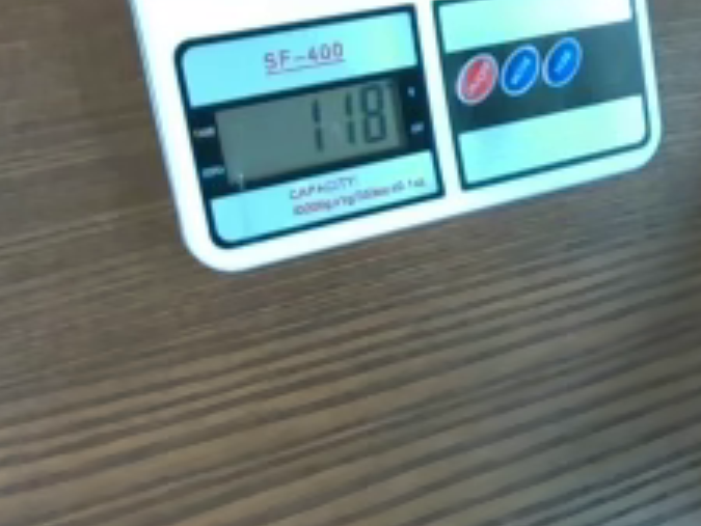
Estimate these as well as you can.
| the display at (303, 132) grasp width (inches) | 0.8 |
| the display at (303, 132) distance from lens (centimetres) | 27.3 |
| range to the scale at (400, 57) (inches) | 11.1 |
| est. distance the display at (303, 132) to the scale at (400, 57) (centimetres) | 3.4 |
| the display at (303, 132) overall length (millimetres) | 50 |
